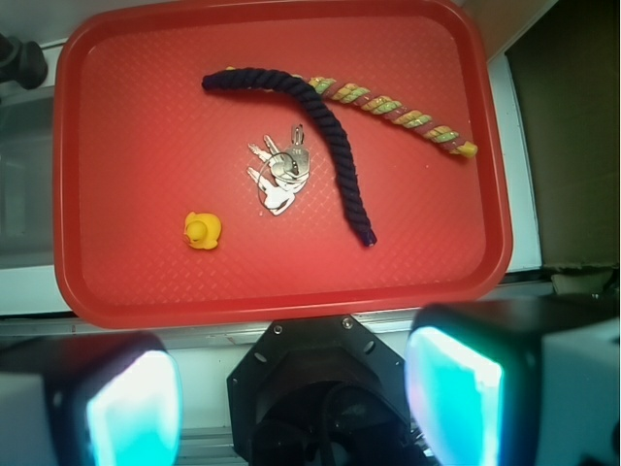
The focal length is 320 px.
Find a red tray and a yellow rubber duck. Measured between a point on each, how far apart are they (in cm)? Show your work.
Red tray: pixel (117, 282), depth: about 27.5 cm
Yellow rubber duck: pixel (202, 232), depth: about 26.6 cm
Difference in the image plane: about 9.0 cm
Depth difference = 27.5 - 26.6 = 0.9 cm
Distance = sqrt(difference in the image plane^2 + depth difference^2) = sqrt(9.0^2 + 0.9^2) = 9.0 cm
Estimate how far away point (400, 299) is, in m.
0.270
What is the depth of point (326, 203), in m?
0.287
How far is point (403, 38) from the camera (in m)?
0.301
